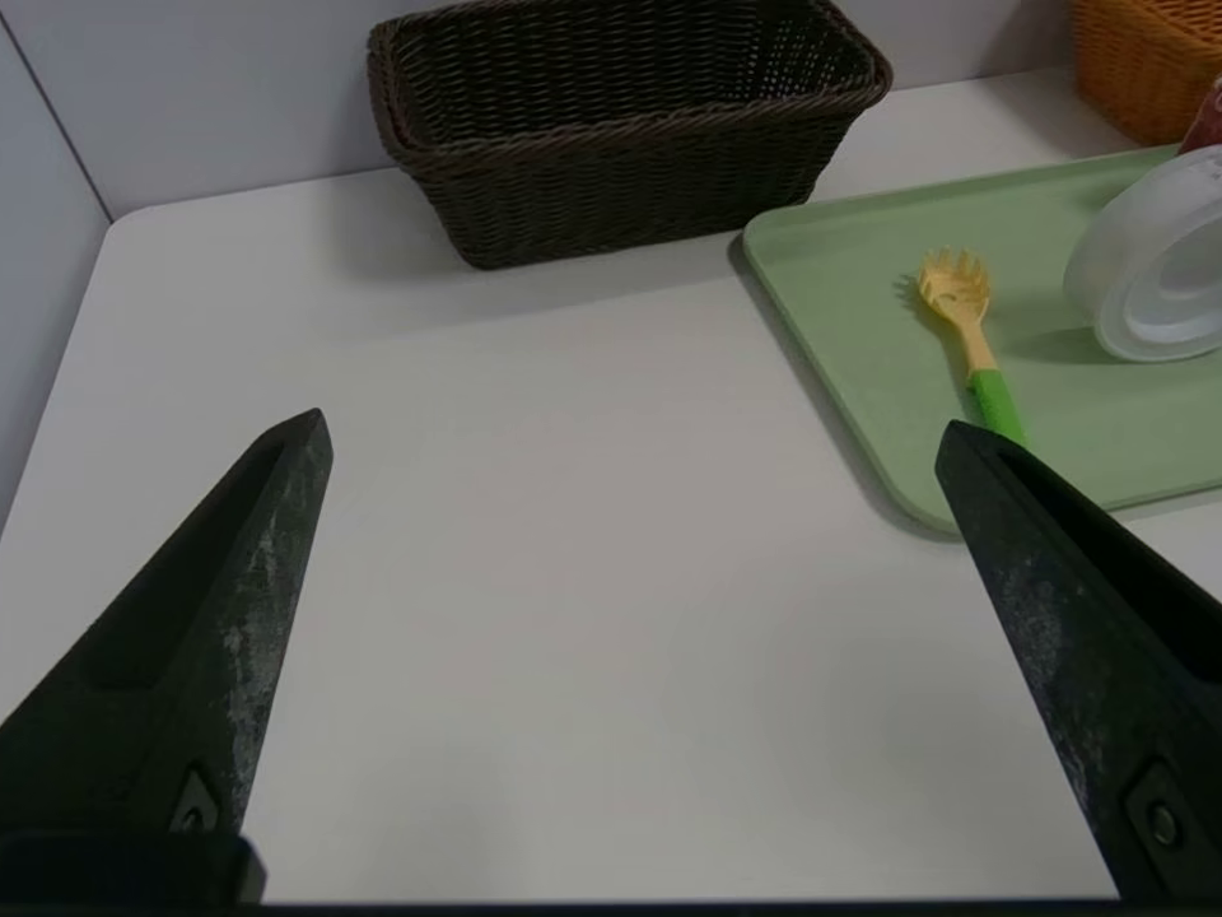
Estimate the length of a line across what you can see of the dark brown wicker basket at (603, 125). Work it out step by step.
Real size ≈ 28.8 cm
Edge pixels: (387, 149), (890, 71)
Size in the image = √((890 - 387)² + (149 - 71)²) = 509 px
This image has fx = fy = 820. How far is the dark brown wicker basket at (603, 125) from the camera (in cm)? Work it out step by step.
Depth = focal length · real size / size in the image = 820 · 28.8 / 509 = 46.4 cm
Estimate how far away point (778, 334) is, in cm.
47.1
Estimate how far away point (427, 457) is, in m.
0.42
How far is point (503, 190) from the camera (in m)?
0.46
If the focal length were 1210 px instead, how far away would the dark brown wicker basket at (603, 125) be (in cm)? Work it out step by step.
Depth = focal length · real size / size in the image = 1210 · 28.8 / 509 = 68.5 cm
